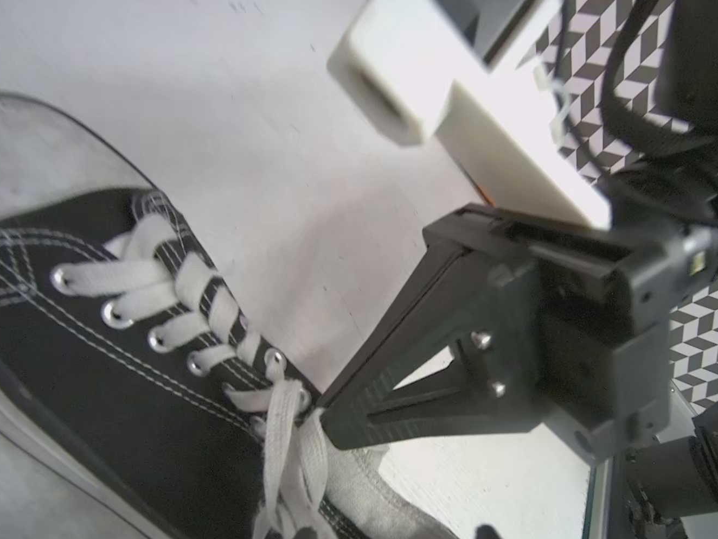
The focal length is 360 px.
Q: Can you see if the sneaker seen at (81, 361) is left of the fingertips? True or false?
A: true
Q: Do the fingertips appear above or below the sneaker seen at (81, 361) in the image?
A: The fingertips appear below the sneaker seen at (81, 361) in the image.
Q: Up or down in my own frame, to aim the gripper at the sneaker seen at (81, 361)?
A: The gripper should go up.
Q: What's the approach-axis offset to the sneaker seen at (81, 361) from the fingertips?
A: Looks like 40 millimetres.
